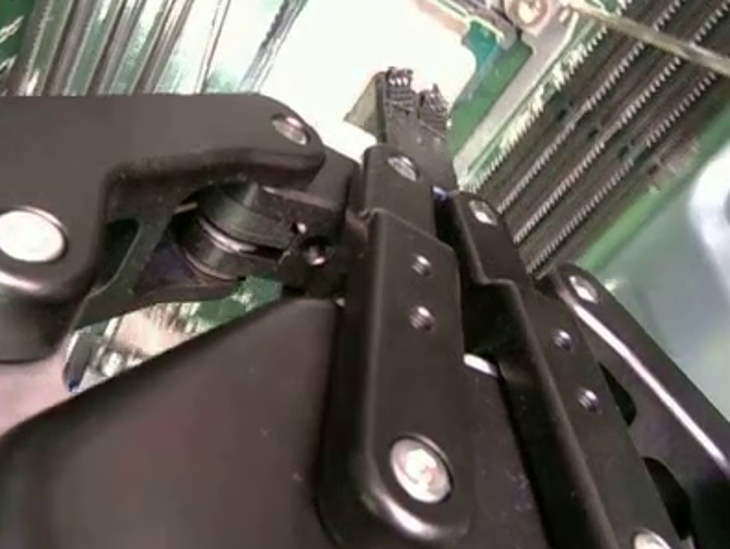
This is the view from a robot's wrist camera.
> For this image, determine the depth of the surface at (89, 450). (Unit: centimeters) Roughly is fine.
Seen from the camera, the surface at (89, 450) lies at a depth of 6 centimeters.
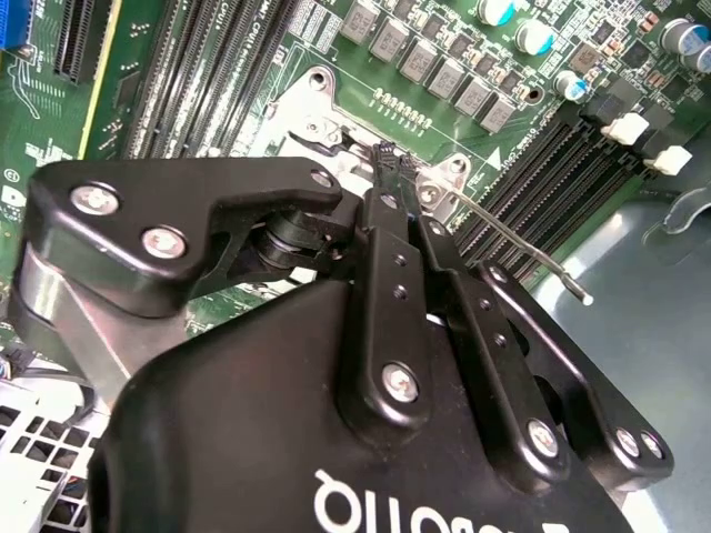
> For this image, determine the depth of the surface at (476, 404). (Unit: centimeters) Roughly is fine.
Seen from the camera, the surface at (476, 404) lies at a depth of 8 centimeters.
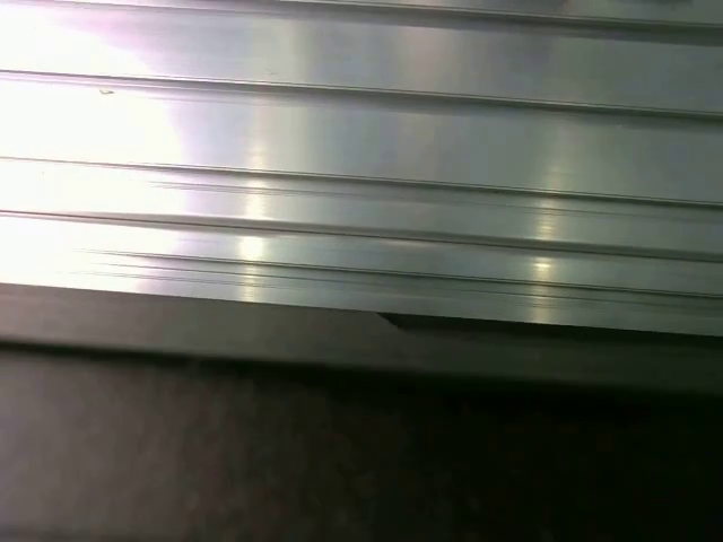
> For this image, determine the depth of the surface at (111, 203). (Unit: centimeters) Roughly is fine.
Seen from the camera, the surface at (111, 203) lies at a depth of 21 centimeters.
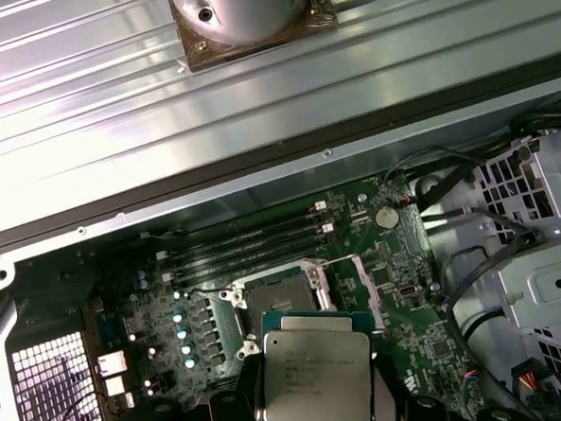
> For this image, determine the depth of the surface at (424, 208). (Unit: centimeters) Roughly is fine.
Seen from the camera, the surface at (424, 208) lies at a depth of 35 centimeters.
